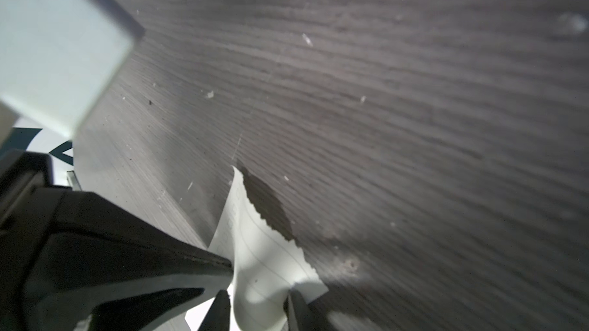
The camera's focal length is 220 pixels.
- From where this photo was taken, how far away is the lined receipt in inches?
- 4.0 in
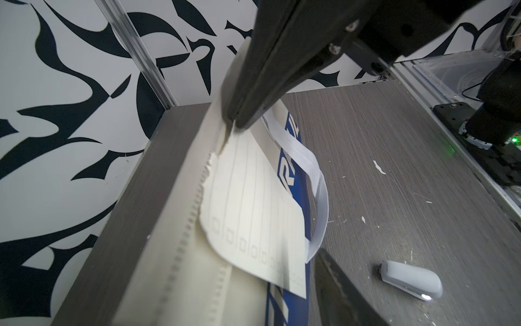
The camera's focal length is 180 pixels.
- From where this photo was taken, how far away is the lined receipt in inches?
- 3.6 in
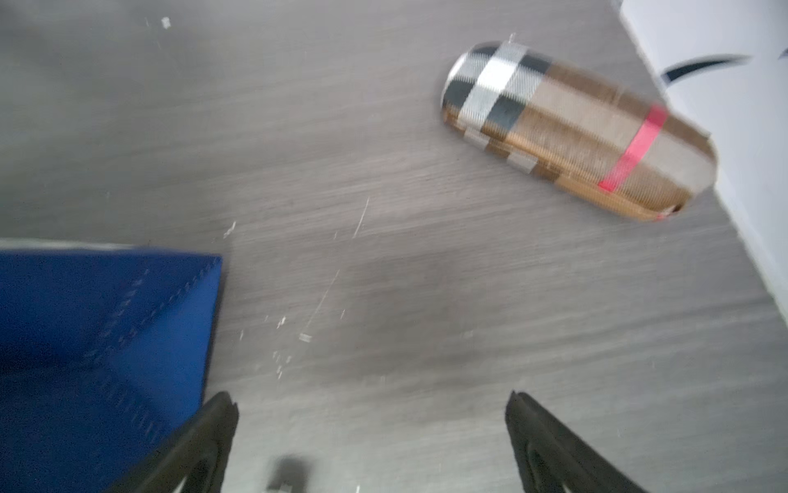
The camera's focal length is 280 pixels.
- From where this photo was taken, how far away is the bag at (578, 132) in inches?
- 6.3 in
